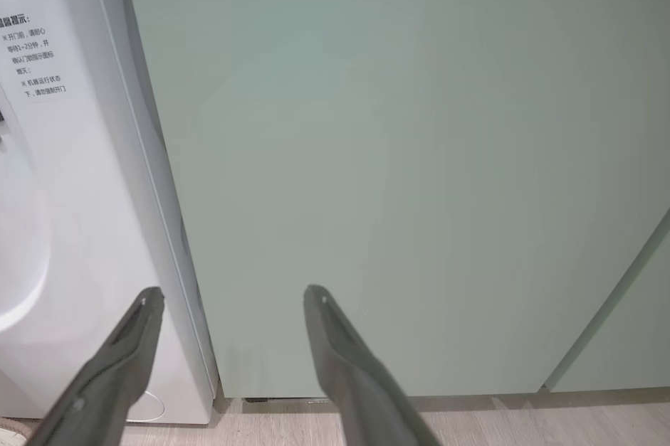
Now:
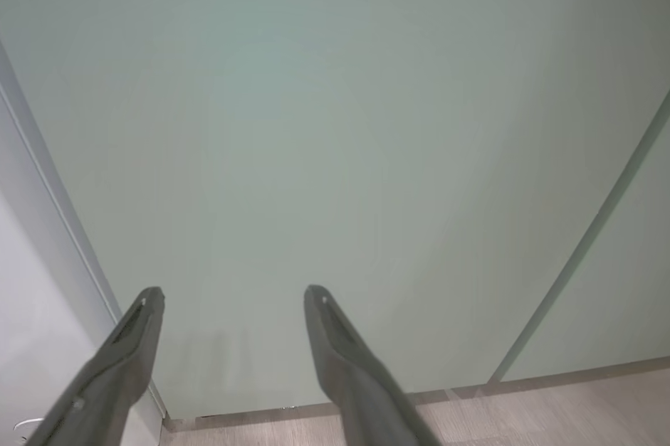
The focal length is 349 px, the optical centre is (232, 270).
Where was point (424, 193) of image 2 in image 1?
[489, 195]
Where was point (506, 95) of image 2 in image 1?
[572, 108]
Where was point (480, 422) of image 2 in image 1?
[527, 433]
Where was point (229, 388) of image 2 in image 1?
[283, 372]
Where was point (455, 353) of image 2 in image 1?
[507, 357]
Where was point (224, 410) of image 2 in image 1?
[275, 393]
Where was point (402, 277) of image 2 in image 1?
[461, 274]
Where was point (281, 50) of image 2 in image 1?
[372, 64]
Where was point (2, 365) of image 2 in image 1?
[90, 329]
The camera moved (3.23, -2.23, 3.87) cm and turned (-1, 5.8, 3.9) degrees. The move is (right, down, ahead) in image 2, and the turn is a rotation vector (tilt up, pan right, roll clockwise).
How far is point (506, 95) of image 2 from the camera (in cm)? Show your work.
Match in image 1: (572, 108)
Lens distortion: too large to triangulate
Estimated depth: about 22.0 cm
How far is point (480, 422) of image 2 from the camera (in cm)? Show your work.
Match in image 1: (527, 433)
Lens distortion: too large to triangulate
Estimated depth: about 51.7 cm
